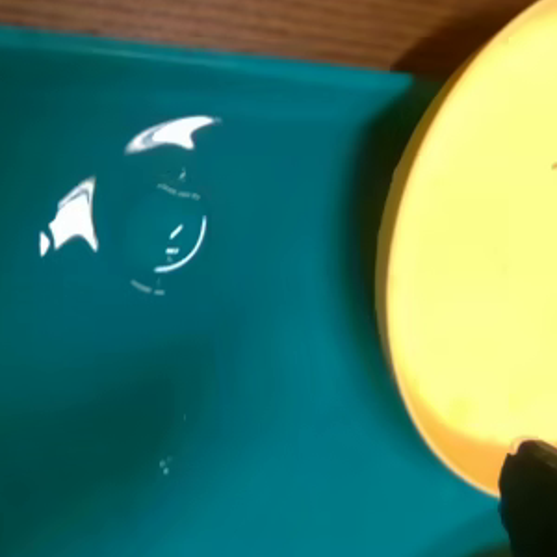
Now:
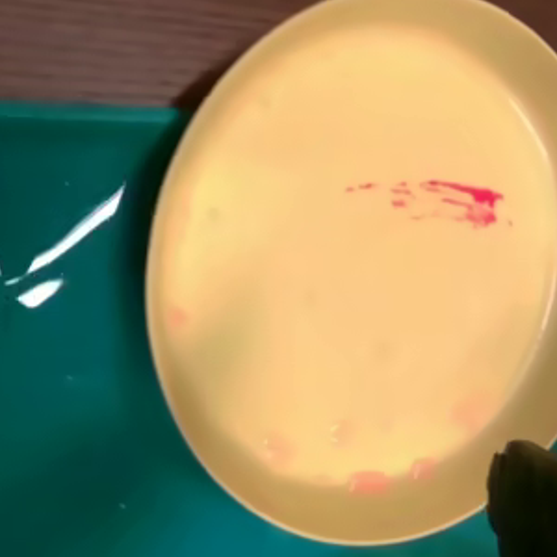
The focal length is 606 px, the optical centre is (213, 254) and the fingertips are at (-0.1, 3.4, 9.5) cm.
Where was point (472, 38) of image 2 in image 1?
out of view
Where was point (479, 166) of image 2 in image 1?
out of view
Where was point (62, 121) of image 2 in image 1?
[306, 81]
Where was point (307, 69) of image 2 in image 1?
[541, 45]
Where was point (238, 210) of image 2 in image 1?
[456, 178]
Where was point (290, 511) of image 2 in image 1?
[470, 466]
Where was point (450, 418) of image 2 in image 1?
out of view
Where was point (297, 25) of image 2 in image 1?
out of view
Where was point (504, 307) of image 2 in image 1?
out of view
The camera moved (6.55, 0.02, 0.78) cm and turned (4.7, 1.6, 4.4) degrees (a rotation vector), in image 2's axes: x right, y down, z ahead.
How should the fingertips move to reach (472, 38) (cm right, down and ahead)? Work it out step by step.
In image 1: out of view, so can't triangulate
Estimated depth ≈ 20.7 cm
Right of the camera = (x − centre x) × depth ÷ focal length = (472 − 213) × 20.7 ÷ 606 = 8.8 cm
Down from the camera = (y − centre y) × depth ÷ focal length = (38 − 254) × 20.7 ÷ 606 = -7.4 cm
From the fingertips = (right, down, depth) − fingertips = (8.8, -7.4, 20.7) − (-0.1, 3.4, 9.5) = (8.9, -10.8, 11.2) cm
If I closed now, would that point be between the fingertips? no
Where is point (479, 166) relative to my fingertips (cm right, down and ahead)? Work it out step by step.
In image 1: out of view, so can't triangulate
Estimated depth ≈ 22.6 cm
Right of the camera = (x − centre x) × depth ÷ focal length = (479 − 213) × 22.6 ÷ 606 = 9.9 cm
Down from the camera = (y − centre y) × depth ÷ focal length = (166 − 254) × 22.6 ÷ 606 = -3.3 cm
From the fingertips = (right, down, depth) − fingertips = (9.9, -3.3, 22.6) − (-0.1, 3.4, 9.5) = (10.0, -6.7, 13.1) cm
If I closed now, would that point be between the fingertips? no
